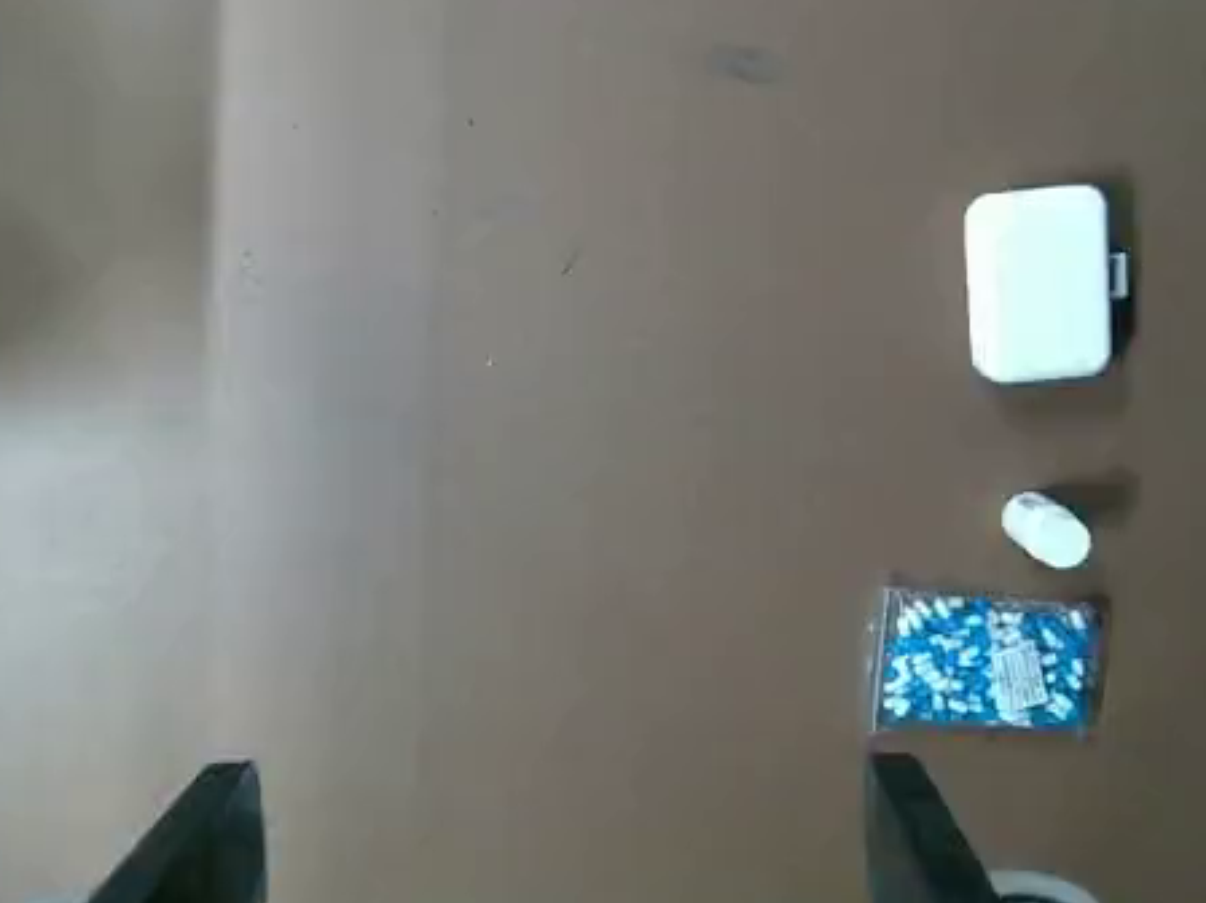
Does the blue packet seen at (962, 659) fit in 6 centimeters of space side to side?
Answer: no
